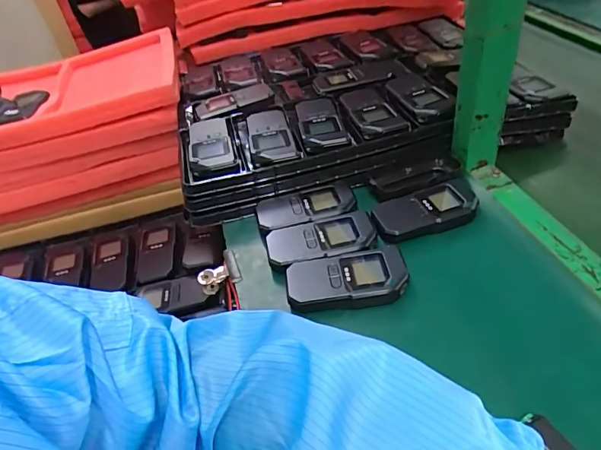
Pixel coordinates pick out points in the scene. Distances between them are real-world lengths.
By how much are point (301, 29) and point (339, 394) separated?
0.720 meters

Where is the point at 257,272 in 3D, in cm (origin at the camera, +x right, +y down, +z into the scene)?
(-4.6, 5.1, 46.7)

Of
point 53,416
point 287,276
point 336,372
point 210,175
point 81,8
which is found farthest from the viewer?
point 81,8

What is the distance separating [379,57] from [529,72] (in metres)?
0.210

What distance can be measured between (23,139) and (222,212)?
321mm

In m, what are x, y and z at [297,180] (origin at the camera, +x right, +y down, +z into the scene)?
(-0.004, -0.053, 0.520)

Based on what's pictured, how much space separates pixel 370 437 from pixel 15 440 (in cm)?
18.2

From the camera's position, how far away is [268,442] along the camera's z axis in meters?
0.284

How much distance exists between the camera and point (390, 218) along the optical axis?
0.475 metres

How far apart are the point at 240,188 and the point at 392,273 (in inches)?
8.07

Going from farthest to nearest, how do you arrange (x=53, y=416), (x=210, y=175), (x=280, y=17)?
(x=280, y=17)
(x=210, y=175)
(x=53, y=416)

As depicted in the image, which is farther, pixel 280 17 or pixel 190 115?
pixel 280 17

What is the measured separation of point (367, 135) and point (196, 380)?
0.347m

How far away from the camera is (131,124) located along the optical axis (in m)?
0.634

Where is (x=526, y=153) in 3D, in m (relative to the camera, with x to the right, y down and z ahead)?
(0.291, -0.092, 0.563)

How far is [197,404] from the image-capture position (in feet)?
0.997

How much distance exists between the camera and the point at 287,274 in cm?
43.5

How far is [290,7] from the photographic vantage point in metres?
0.755

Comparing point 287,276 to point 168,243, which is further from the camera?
point 168,243

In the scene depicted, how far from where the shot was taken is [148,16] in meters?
0.901

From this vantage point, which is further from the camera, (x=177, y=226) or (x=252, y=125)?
(x=177, y=226)

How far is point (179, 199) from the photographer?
0.676 meters

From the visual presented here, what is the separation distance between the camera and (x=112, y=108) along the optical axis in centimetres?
61.6
